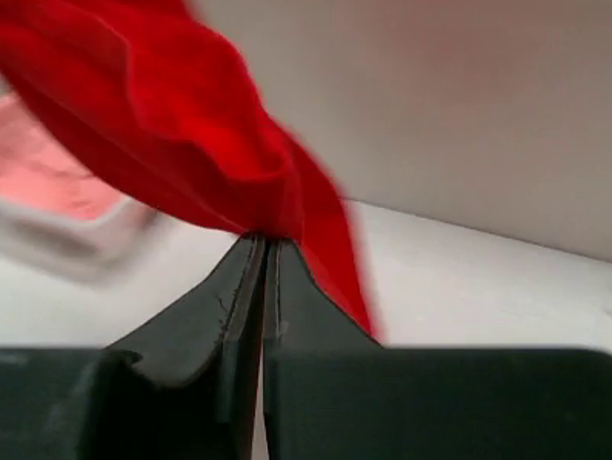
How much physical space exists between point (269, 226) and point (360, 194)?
0.703m

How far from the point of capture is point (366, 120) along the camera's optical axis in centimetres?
75.5

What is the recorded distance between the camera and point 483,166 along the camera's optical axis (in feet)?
2.414

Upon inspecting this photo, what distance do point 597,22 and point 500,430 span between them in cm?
62.4

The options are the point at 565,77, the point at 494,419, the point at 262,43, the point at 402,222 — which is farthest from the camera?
the point at 402,222

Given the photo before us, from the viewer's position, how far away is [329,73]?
723 mm

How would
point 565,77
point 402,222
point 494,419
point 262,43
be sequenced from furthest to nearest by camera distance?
point 402,222, point 262,43, point 565,77, point 494,419

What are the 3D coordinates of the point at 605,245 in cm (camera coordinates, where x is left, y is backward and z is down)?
(-36.9, -75.0, 1.8)

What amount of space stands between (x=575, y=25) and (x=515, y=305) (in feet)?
1.086

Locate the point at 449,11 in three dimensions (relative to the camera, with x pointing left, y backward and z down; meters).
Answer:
(-0.148, -0.607, -0.225)

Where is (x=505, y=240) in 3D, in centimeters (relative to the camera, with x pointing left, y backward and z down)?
(-26.3, -80.5, 1.3)

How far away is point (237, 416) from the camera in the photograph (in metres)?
0.099

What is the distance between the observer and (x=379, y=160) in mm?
795

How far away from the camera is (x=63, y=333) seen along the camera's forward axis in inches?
31.08

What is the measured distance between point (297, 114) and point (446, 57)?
0.731 feet

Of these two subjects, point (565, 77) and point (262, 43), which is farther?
point (262, 43)

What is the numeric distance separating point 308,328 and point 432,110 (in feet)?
2.135

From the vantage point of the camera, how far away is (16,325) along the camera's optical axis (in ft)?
2.651

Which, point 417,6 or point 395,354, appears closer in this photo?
point 395,354

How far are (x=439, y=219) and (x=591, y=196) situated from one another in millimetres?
197

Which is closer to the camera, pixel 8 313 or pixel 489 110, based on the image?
pixel 489 110

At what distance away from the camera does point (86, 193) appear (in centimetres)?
83.9

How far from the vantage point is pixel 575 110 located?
0.632 meters
